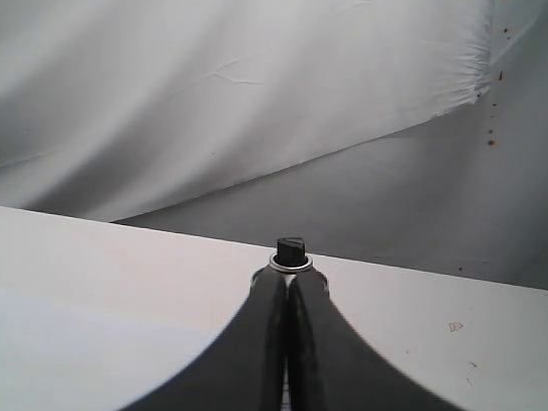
**Question:** which one closer to camera, pixel (x=19, y=197) or pixel (x=144, y=39)?
**Answer:** pixel (x=144, y=39)

**Question:** Is pixel (x=357, y=169) at less than 60cm from the camera?
**Answer:** no

**Question:** From where this photo was taken, how far away is pixel (x=215, y=92)?
**Answer:** approx. 102.7cm

**Question:** From where the camera stands, is pixel (x=178, y=315) or pixel (x=117, y=40) closer?
**Answer:** pixel (x=178, y=315)

**Question:** Estimate the camera's range to pixel (x=194, y=176).
**Answer:** approx. 109.0cm

